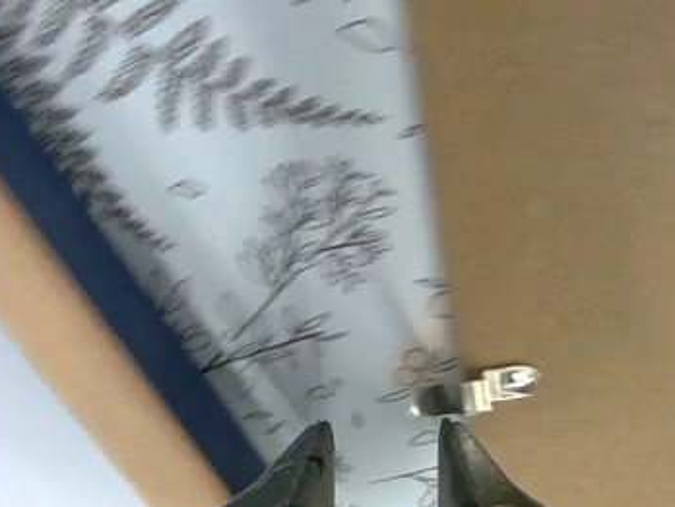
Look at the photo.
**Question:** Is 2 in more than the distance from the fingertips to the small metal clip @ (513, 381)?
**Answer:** yes

